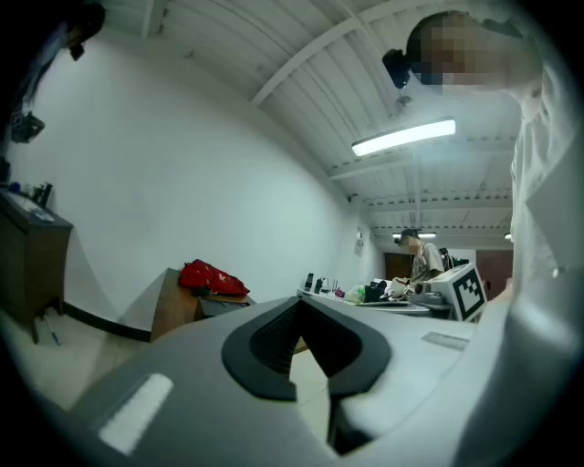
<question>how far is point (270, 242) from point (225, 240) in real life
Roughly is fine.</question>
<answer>0.5 m</answer>
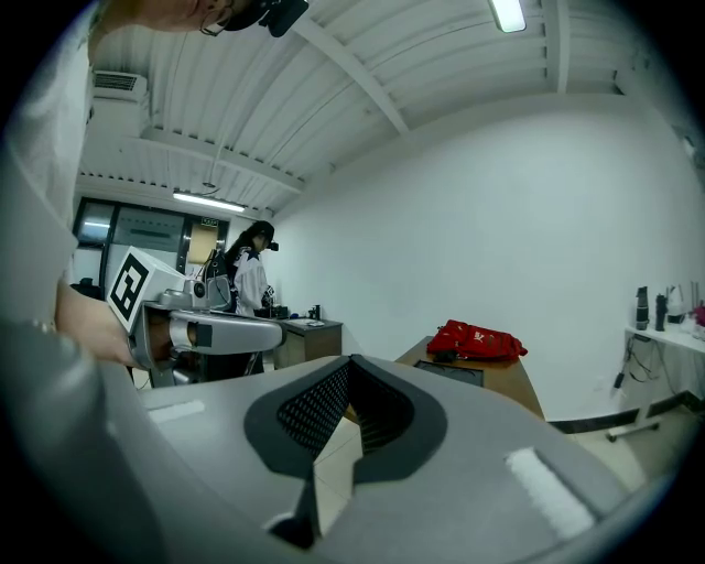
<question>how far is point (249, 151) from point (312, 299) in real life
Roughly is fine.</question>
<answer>2.2 m</answer>
